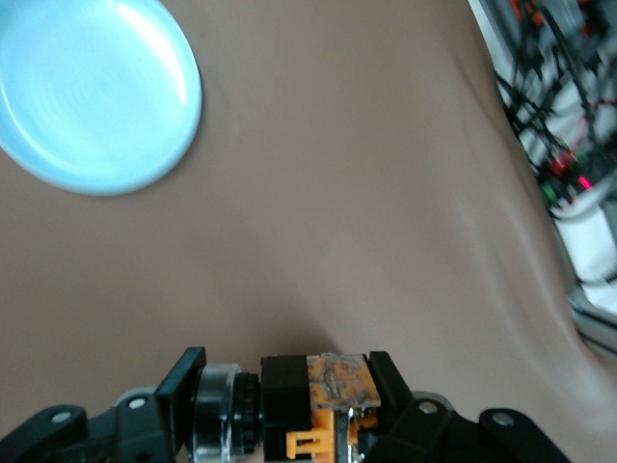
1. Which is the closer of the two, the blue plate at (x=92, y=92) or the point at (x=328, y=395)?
the point at (x=328, y=395)
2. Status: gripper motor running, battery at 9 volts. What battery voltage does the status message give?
The status message gives a battery voltage of 9 volts.
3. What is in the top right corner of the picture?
It is a tangle of dark cables with some electronics among them.
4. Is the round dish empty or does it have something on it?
The part of the dish in view is empty.
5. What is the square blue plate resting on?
The blue plate is round, not square, and it rests on a smooth brownish surface.
